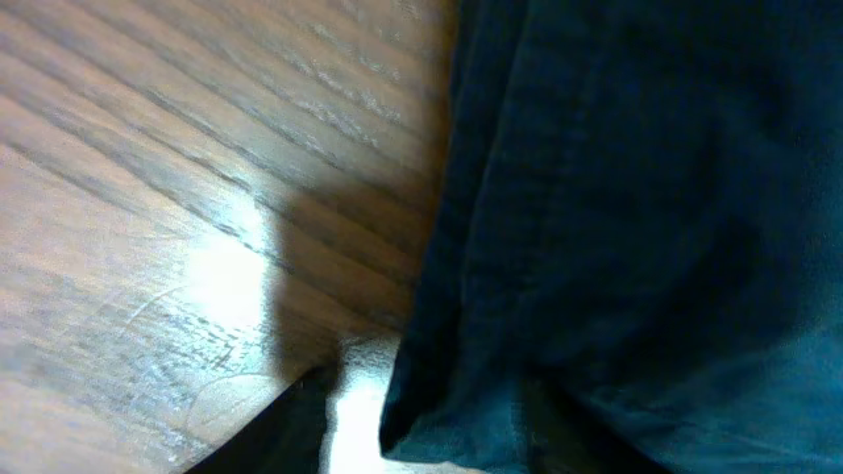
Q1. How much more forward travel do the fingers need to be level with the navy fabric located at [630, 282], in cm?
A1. About 1.2 centimetres along the axis.

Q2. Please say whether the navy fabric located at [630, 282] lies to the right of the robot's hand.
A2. yes

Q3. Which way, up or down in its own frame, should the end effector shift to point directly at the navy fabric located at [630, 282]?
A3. Move the gripper up.

